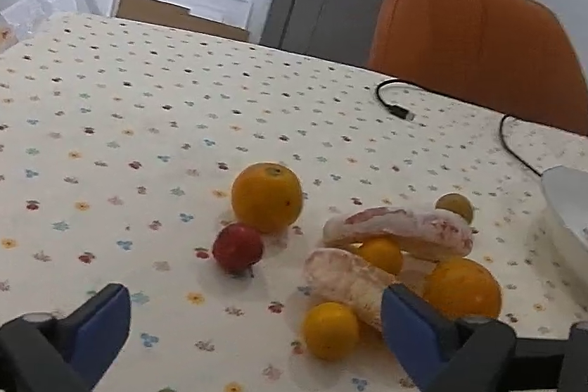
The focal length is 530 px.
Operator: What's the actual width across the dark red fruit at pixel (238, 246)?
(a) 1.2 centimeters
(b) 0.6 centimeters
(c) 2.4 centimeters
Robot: (c)
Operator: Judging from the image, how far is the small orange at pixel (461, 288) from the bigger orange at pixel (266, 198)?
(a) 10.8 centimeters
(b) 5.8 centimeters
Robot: (a)
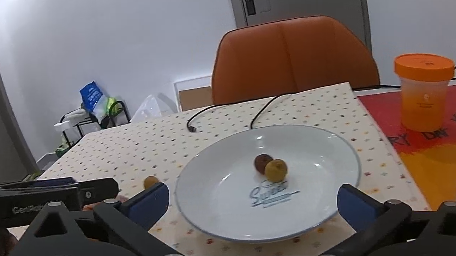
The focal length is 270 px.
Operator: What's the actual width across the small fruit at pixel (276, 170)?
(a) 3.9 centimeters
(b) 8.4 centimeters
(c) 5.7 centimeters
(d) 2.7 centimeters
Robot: (d)
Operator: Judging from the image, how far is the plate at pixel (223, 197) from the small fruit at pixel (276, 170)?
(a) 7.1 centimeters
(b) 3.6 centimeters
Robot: (a)
